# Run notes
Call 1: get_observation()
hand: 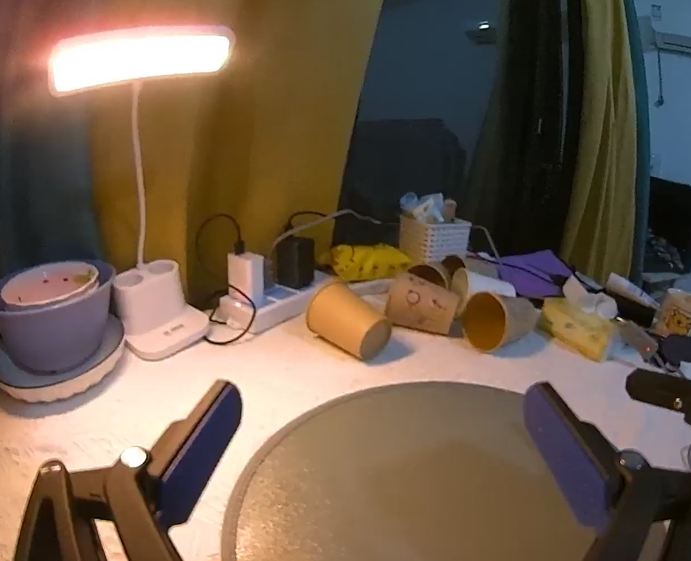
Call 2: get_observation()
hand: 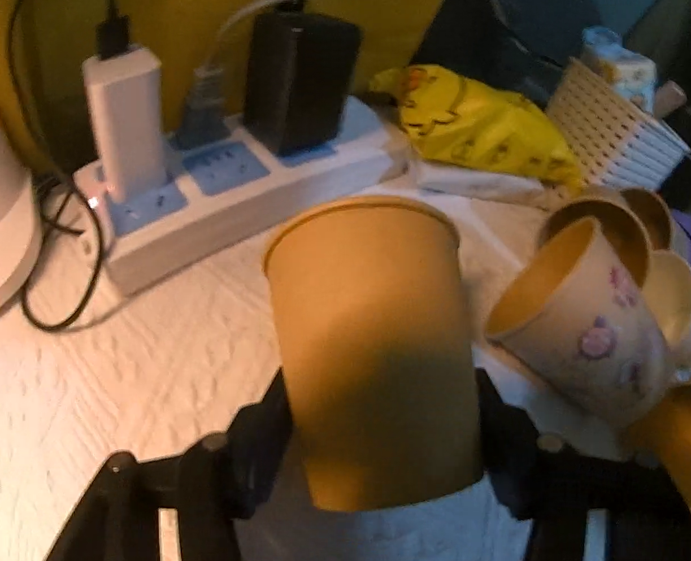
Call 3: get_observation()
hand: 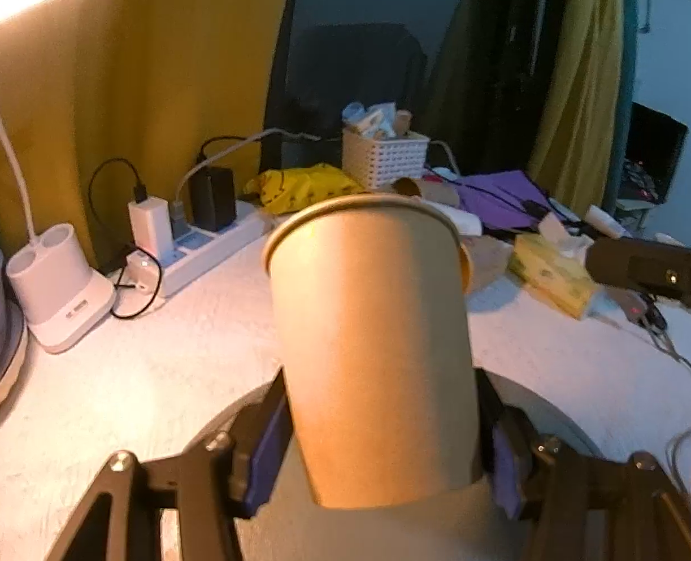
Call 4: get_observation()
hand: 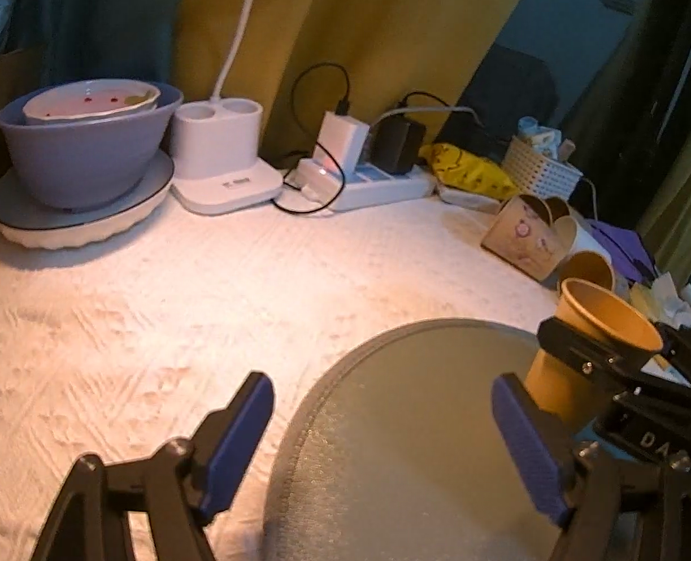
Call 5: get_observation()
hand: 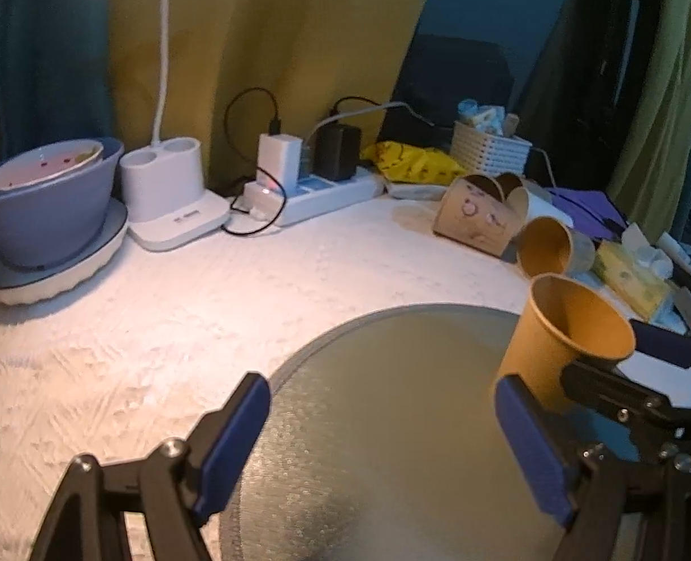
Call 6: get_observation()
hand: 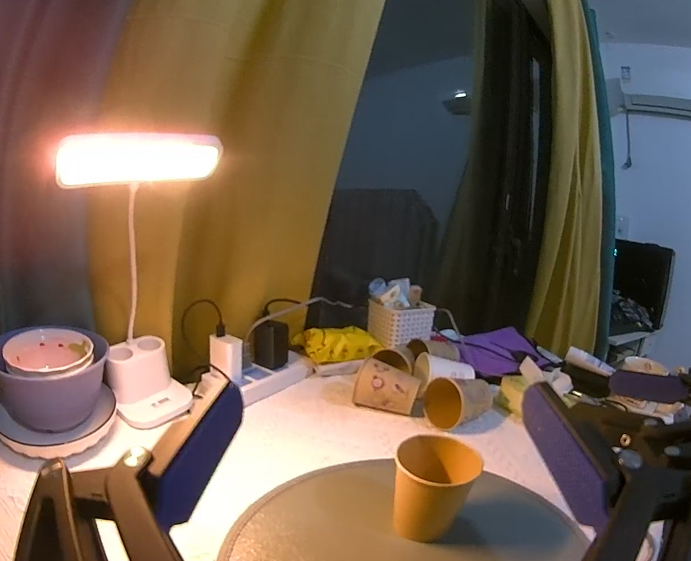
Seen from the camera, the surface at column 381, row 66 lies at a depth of 34.7 inches.
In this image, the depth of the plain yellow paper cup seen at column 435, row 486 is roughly 8.1 inches.
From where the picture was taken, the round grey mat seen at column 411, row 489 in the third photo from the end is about 5.6 inches away.
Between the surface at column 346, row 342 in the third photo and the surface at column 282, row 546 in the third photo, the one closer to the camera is the surface at column 346, row 342 in the third photo.
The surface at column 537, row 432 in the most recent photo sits 3.5 inches from the camera.
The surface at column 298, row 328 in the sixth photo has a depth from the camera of 23.6 inches.
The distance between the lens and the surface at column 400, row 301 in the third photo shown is 3.3 inches.
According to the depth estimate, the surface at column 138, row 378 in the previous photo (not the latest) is 6.8 inches from the camera.
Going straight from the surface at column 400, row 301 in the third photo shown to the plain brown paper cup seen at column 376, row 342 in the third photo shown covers 0.5 inches.
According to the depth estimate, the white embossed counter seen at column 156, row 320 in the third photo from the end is 7.1 inches from the camera.
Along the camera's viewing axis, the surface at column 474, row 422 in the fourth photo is 7.2 inches out.
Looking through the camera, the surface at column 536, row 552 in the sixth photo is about 7.7 inches away.
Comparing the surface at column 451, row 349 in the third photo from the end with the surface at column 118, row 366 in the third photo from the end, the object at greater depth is the surface at column 451, row 349 in the third photo from the end.
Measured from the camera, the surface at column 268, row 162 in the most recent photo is 18.2 inches away.
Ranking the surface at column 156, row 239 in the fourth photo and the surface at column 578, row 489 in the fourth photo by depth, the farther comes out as the surface at column 156, row 239 in the fourth photo.
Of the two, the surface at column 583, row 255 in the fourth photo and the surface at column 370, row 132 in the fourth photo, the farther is the surface at column 370, row 132 in the fourth photo.
